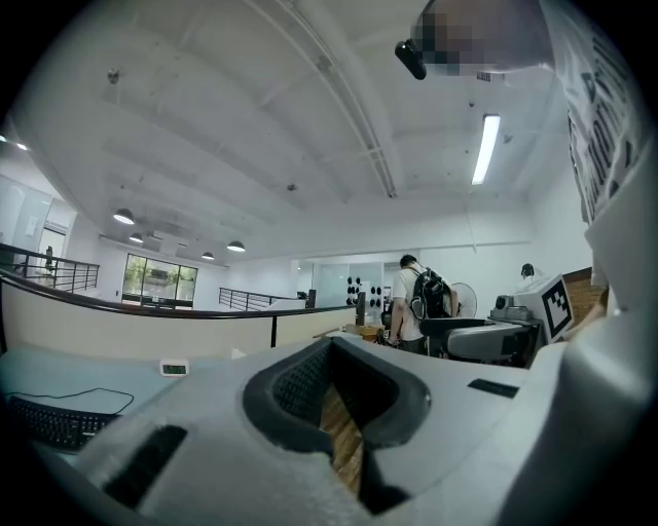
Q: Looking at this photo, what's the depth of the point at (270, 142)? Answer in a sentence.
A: Looking through the camera, the point at (270, 142) is about 7.6 ft away.
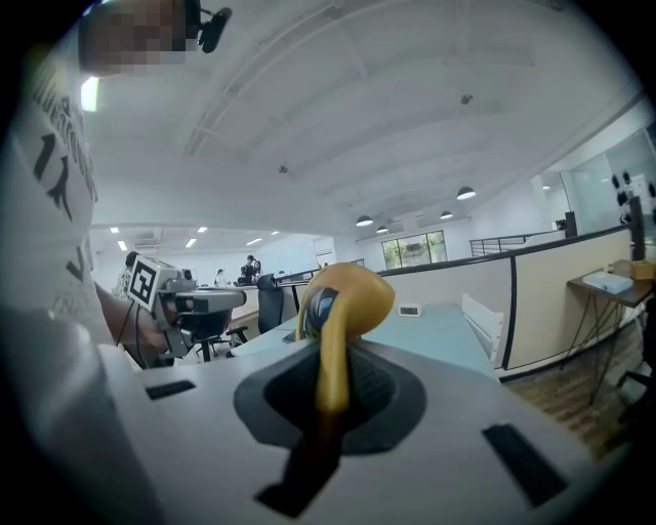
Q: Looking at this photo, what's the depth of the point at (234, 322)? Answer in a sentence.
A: Looking through the camera, the point at (234, 322) is about 4.6 ft away.
